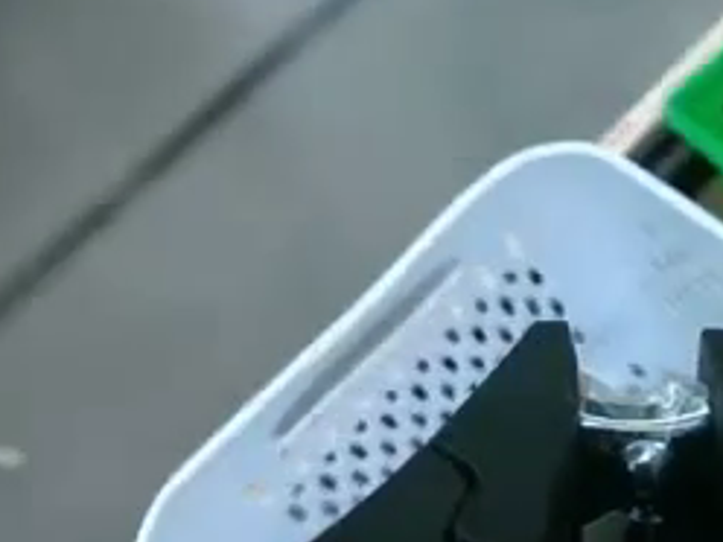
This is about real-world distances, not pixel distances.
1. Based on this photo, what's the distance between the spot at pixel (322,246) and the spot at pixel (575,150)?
About 1.36 meters.
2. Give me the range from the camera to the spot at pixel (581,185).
About 0.22 meters.
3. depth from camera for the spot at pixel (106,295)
About 1.74 meters.
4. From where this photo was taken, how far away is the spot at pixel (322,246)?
About 1.57 meters.
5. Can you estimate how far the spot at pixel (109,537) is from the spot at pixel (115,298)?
About 0.43 meters.
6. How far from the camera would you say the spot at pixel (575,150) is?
About 0.22 meters.
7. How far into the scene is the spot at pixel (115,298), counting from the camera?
About 1.73 meters.
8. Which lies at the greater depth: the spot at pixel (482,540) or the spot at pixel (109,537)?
The spot at pixel (109,537).
